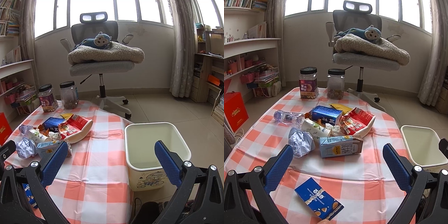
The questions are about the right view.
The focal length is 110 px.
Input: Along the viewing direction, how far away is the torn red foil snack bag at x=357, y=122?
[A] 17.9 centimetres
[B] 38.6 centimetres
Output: B
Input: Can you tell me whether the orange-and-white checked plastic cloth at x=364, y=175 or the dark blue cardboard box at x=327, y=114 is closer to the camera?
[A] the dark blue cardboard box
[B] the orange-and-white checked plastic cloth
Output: B
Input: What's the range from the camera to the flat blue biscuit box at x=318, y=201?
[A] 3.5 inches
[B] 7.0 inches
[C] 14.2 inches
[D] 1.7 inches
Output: B
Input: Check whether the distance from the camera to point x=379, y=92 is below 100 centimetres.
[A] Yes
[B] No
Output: B
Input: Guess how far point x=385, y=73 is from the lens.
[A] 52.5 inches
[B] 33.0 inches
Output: A
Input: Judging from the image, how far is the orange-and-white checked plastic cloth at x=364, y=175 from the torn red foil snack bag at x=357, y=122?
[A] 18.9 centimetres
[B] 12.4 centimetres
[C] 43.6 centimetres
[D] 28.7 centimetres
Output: A
